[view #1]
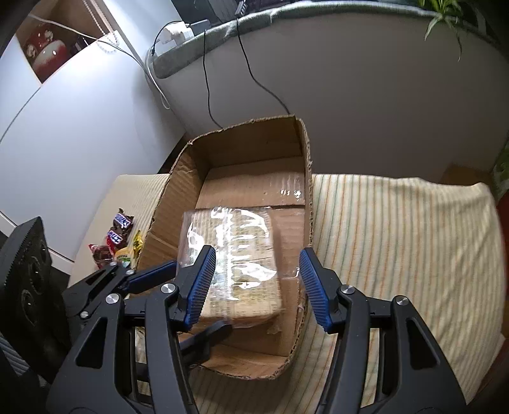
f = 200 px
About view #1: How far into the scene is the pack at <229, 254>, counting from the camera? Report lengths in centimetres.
17
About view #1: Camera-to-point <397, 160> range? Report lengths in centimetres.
48
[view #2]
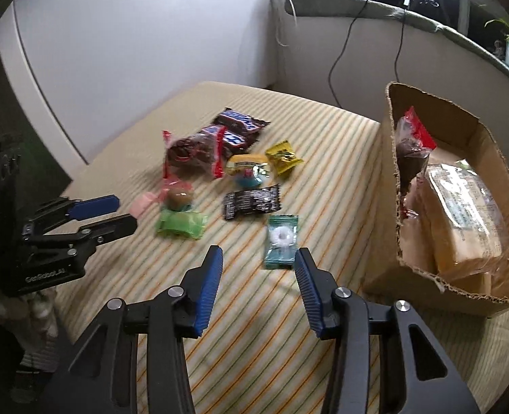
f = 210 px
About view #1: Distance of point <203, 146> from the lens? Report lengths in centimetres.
27
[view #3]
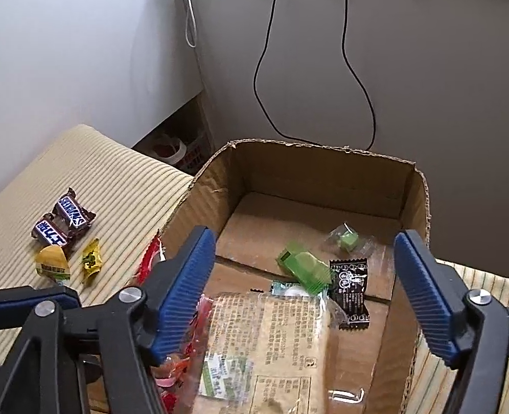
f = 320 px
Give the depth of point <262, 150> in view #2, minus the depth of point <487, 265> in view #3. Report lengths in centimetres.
-35
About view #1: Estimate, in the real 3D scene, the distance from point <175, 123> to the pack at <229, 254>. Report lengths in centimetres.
66
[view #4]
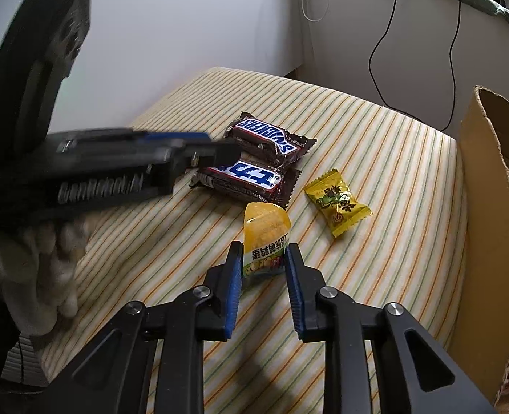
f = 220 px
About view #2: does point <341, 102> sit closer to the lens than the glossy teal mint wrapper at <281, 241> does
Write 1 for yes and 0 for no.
0
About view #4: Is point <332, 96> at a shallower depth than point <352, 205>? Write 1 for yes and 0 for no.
0
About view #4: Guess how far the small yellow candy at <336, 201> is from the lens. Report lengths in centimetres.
14
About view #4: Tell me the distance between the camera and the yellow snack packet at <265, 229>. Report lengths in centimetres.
11
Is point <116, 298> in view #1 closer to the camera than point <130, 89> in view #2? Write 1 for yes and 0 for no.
1
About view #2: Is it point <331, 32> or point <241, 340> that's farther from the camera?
point <331, 32>
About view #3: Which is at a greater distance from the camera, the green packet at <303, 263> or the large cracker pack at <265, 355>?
green packet
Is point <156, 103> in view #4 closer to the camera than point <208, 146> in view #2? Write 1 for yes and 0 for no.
0
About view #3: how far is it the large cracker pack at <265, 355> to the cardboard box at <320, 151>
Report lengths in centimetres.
16
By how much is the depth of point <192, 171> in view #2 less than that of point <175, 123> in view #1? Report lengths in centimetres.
44
